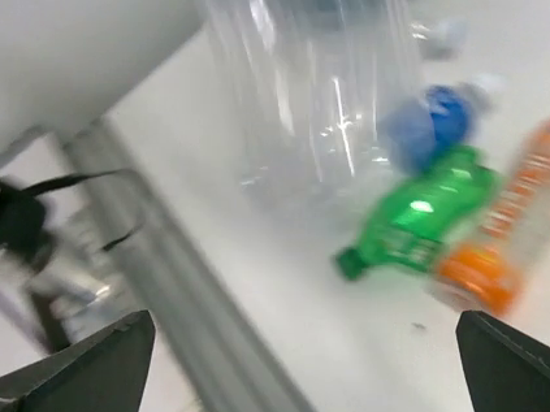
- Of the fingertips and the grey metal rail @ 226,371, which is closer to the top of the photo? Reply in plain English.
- The fingertips are closer to the top edge than the grey metal rail @ 226,371.
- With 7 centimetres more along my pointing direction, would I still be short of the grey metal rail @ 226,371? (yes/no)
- yes
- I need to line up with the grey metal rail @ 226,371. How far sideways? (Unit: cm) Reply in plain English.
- Measured left/right from the fingertips, the grey metal rail @ 226,371 sits 8 centimetres left.
